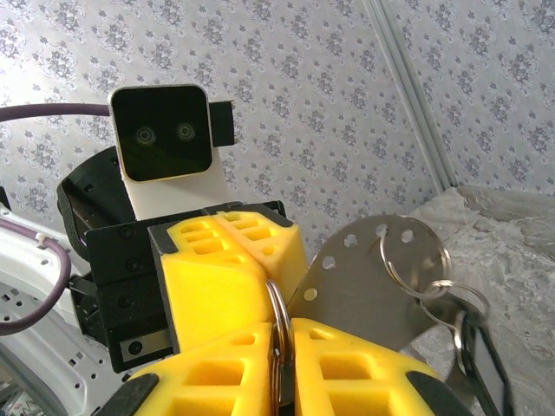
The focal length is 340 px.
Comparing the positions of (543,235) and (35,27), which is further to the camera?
(35,27)

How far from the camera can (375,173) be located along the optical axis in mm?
824

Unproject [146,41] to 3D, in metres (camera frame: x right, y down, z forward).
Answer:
(-0.260, -0.328, 0.658)

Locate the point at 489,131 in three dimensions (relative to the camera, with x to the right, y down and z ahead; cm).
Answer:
(42.7, -15.6, 67.9)

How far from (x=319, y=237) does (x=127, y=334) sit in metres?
0.679

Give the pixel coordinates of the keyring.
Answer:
[277,302]

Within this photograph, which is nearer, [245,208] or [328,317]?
[328,317]

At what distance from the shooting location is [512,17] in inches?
20.92

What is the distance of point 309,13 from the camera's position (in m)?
0.728

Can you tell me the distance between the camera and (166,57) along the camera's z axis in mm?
672

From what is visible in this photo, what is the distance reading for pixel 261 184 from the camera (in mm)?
756

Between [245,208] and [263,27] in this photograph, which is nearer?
[245,208]

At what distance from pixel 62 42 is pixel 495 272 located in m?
0.840

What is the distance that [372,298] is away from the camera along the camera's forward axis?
0.090 metres

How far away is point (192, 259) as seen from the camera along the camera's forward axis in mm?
102

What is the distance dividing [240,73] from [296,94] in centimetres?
12.8

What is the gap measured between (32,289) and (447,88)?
790mm

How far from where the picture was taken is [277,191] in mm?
769
